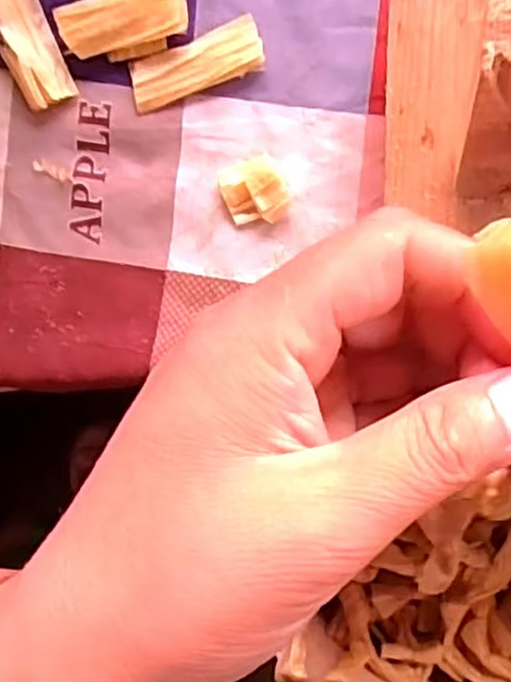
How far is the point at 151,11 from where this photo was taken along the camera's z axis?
302mm

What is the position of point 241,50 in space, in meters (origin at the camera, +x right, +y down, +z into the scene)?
(-0.005, -0.117, 0.298)

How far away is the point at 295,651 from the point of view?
15.66 inches

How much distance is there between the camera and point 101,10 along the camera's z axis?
0.31 metres

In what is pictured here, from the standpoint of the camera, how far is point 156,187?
0.31 m

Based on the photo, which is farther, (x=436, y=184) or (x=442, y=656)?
(x=442, y=656)

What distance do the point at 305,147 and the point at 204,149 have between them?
43 mm

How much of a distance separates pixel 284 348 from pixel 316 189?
16.3 centimetres

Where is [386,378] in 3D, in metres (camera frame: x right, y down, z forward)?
(0.035, 0.010, 0.187)

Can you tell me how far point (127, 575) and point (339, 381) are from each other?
0.07 metres

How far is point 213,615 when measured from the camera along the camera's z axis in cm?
13.4

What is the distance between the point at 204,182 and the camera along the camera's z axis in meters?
0.31

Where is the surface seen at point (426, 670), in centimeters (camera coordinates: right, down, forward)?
(12.0, 23.2, 48.6)

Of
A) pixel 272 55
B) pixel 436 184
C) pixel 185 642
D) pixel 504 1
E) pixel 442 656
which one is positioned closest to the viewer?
pixel 185 642

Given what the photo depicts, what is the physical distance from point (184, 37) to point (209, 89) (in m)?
0.02

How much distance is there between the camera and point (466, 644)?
477 mm

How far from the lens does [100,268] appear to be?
1.042 ft

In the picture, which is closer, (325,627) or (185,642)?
(185,642)

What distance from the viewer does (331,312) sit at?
0.15m

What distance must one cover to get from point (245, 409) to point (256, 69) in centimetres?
19.9

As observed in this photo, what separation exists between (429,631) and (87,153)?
1.287ft

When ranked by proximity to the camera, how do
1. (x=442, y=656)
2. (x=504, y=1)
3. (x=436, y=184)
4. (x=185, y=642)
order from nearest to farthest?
(x=185, y=642)
(x=504, y=1)
(x=436, y=184)
(x=442, y=656)
